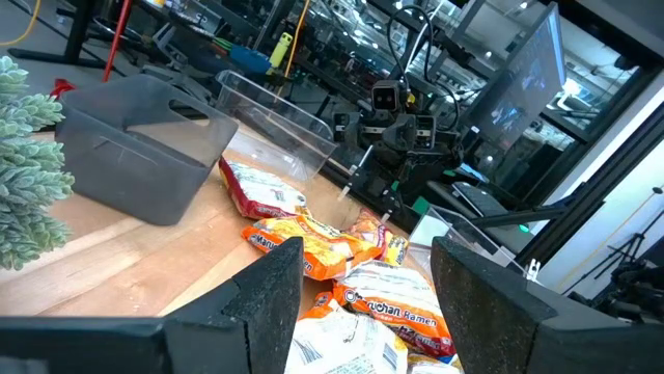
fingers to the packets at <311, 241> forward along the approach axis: 9.5 in
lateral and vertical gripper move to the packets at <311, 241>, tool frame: Left: 1.5 in / down: 5.1 in
